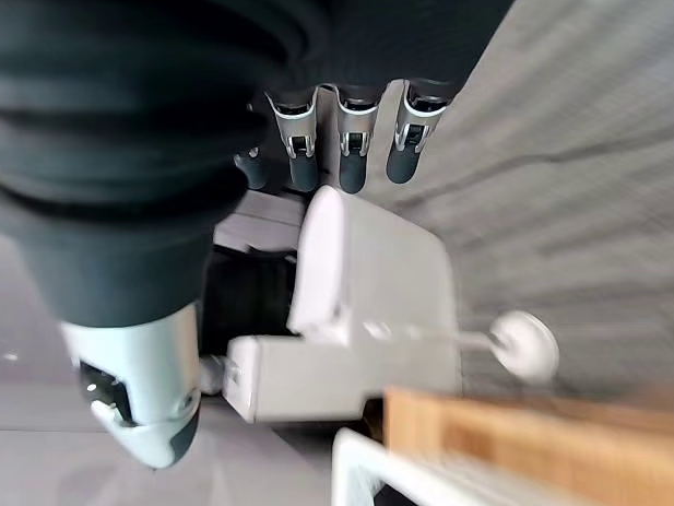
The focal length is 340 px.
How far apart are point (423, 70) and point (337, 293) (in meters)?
0.75

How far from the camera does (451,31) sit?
0.233ft

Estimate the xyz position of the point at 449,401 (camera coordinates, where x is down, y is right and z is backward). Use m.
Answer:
(0.191, 0.144, -0.442)

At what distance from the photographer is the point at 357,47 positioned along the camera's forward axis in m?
0.07

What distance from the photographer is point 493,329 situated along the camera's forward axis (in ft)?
2.63

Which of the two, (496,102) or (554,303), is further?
(496,102)

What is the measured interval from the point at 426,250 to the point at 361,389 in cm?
42.0

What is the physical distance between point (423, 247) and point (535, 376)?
0.41 m

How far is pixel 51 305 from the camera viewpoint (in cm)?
6.3

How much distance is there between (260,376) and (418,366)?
15.16 inches

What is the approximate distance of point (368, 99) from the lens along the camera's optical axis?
0.13m

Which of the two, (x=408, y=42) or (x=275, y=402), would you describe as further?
(x=275, y=402)

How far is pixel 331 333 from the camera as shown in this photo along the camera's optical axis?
799 millimetres

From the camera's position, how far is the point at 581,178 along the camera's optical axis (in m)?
0.68

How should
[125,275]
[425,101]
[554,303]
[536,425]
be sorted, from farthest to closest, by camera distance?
[554,303]
[536,425]
[425,101]
[125,275]

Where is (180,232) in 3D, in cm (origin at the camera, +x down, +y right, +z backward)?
(-0.4, -2.8, -6.1)

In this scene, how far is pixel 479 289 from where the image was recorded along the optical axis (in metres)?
0.85

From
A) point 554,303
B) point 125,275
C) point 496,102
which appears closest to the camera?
point 125,275

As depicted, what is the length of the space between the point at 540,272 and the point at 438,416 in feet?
1.47

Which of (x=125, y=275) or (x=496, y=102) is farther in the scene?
(x=496, y=102)

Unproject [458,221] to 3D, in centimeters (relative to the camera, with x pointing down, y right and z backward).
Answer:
(-8.5, 32.6, -95.1)

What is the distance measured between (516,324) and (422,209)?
0.48 meters

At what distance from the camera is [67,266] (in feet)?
0.19
